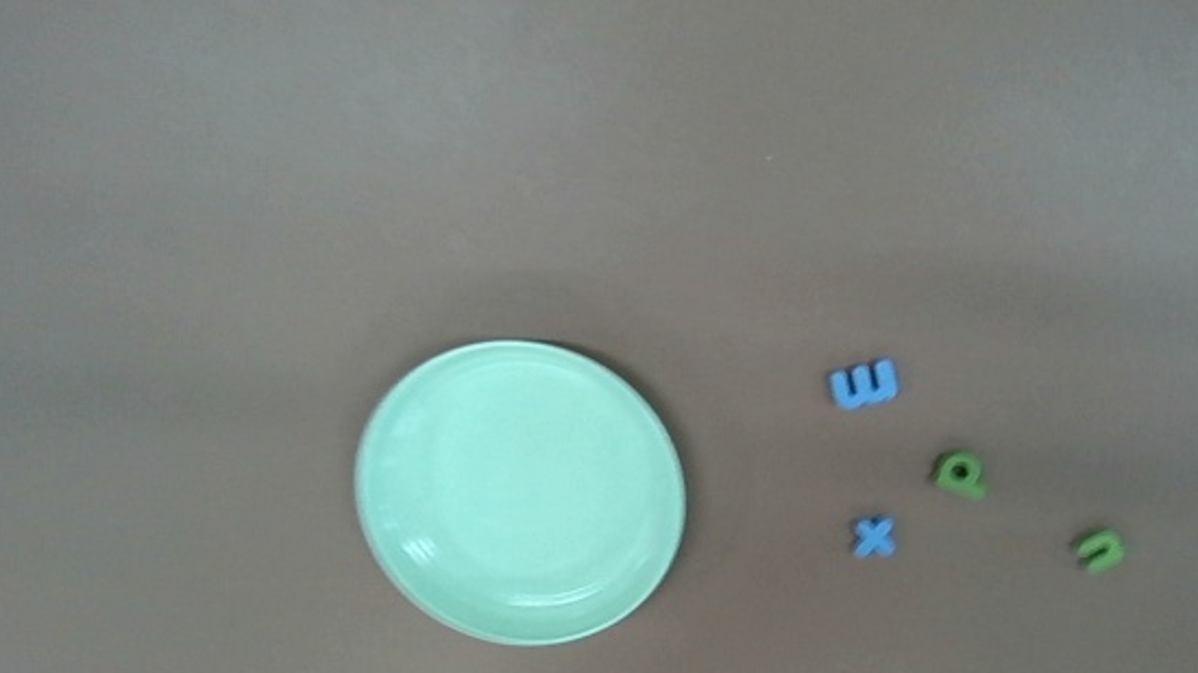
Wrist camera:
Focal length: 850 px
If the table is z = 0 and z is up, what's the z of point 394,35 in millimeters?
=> 0
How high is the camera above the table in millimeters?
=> 502
